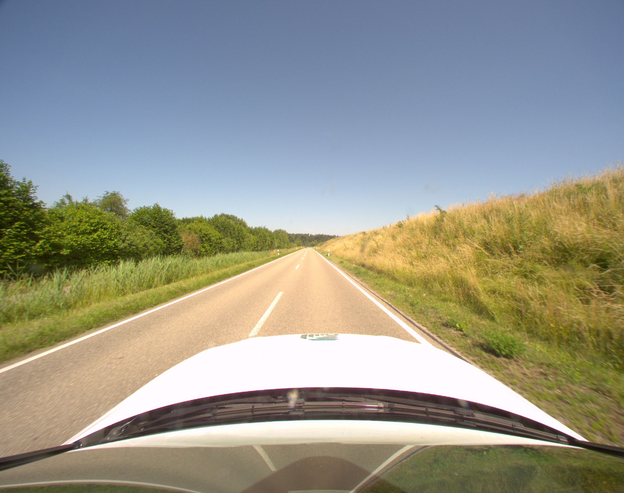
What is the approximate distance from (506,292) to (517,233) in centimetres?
319

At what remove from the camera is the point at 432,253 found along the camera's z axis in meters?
11.4

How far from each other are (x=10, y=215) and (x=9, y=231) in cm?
68

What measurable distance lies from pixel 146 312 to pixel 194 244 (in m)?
21.4

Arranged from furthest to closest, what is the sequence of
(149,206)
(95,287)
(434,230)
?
(149,206)
(434,230)
(95,287)

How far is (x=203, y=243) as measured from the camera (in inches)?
1052

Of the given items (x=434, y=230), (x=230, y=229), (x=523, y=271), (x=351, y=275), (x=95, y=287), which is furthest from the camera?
(x=230, y=229)

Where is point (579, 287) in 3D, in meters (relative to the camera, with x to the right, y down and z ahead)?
(5.68, 0.90, 5.05)

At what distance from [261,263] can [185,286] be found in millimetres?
11061

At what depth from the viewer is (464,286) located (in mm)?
6618

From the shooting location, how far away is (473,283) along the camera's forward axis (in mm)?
6033

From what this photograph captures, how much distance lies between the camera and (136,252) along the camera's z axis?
16.0 m

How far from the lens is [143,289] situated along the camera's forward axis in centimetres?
908

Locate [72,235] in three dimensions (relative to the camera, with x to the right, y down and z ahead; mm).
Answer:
(-12830, -508, 12269)

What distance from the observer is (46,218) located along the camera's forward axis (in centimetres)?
1117

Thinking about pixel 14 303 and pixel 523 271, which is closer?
pixel 14 303

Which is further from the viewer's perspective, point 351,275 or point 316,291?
point 351,275

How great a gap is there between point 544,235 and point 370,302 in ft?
18.6

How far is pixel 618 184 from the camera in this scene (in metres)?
7.53

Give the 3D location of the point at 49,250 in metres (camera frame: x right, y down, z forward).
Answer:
(-12.74, 0.27, 11.16)

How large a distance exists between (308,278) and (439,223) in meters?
11.5

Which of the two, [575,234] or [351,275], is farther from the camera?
[351,275]

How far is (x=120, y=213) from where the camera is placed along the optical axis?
6103 cm
